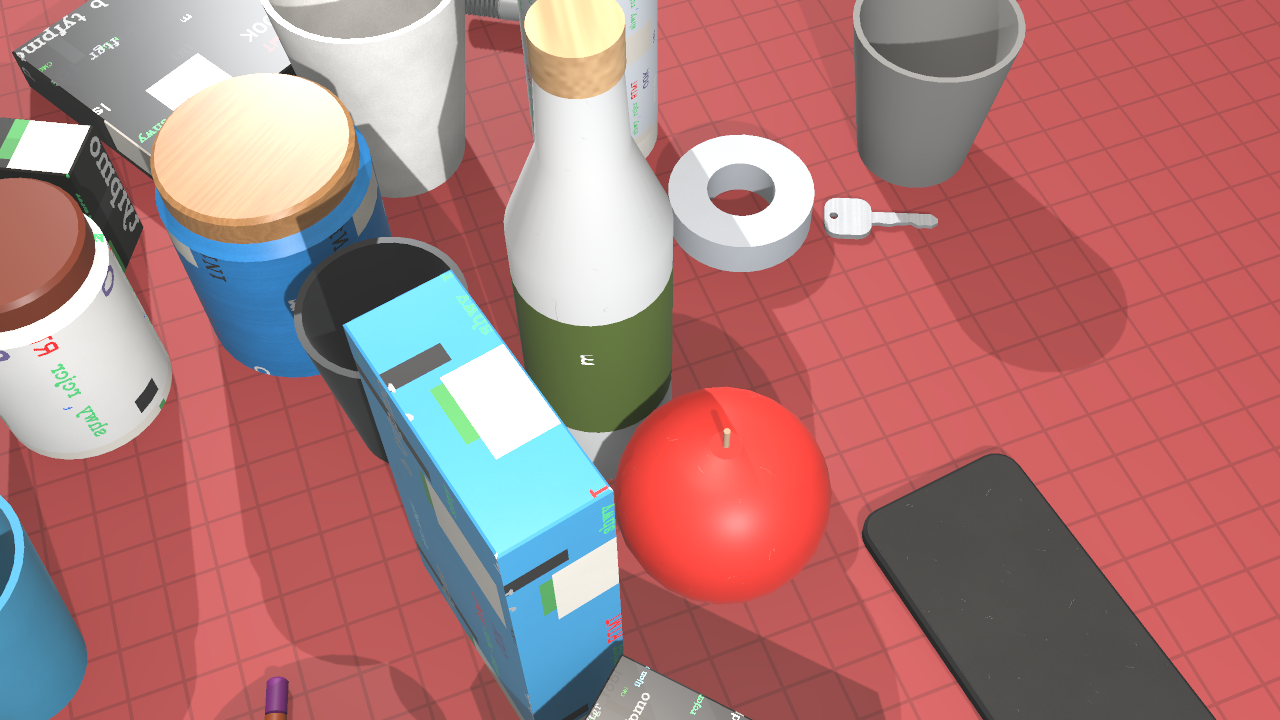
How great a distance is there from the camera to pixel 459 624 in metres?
0.557

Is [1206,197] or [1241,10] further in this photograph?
[1241,10]

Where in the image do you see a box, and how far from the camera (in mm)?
(495, 497), 392 mm

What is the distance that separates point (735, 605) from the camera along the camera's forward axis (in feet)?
1.836

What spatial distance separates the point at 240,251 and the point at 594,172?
171 millimetres

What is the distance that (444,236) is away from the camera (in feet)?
2.181

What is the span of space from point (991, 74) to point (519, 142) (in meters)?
0.232

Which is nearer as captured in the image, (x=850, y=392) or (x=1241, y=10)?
(x=850, y=392)

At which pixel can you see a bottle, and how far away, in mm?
(590,236), 464 mm

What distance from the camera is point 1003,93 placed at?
0.710m

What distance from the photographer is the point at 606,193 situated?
456 millimetres

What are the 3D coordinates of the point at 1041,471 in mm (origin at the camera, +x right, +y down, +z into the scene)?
(170, 47, 591)

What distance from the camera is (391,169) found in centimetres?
65.6

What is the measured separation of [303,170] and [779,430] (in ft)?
0.689

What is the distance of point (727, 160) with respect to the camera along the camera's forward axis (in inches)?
26.11

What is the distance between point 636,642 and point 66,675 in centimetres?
21.8

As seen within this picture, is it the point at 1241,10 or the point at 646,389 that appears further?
the point at 1241,10

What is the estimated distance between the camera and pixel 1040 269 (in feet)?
2.130

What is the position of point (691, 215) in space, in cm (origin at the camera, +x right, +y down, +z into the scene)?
(2.4, -6.7, 64.5)
